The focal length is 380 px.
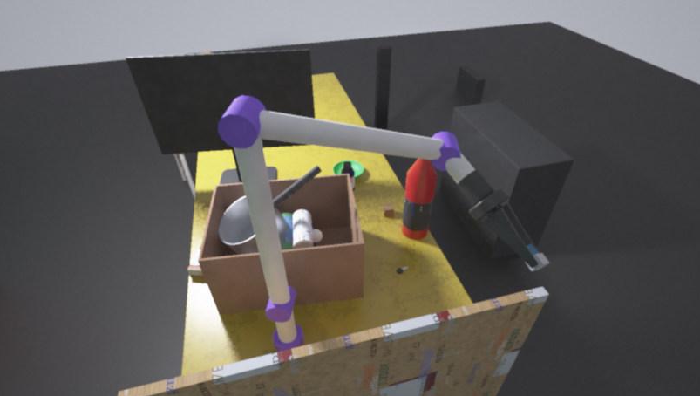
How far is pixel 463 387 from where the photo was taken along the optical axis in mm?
950

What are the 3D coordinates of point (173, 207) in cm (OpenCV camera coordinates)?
(-119.7, 6.3, 260.4)

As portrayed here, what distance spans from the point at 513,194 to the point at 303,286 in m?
1.31

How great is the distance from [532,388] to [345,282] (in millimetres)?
1162

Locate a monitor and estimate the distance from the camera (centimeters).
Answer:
(209,90), 127.5 centimeters

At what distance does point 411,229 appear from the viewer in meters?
1.24

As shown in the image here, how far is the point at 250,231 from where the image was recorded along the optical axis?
115.9 cm

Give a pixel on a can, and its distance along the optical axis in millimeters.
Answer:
(302,229), 1039 millimeters

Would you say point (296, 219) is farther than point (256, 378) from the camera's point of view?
Yes

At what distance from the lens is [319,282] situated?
3.342 feet

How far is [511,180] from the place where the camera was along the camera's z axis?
1.88 m

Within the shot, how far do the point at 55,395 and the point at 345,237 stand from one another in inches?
58.38

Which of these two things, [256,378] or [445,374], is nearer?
[256,378]

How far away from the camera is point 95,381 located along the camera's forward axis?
66.43 inches

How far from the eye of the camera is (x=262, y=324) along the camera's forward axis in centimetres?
102.6

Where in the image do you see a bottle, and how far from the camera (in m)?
[418, 200], 1.156 m

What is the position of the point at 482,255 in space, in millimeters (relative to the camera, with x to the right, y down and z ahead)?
(774, 335, 2234)

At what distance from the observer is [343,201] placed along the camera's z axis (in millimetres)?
1239

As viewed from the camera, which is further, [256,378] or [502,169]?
[502,169]

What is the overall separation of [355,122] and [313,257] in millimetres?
1076
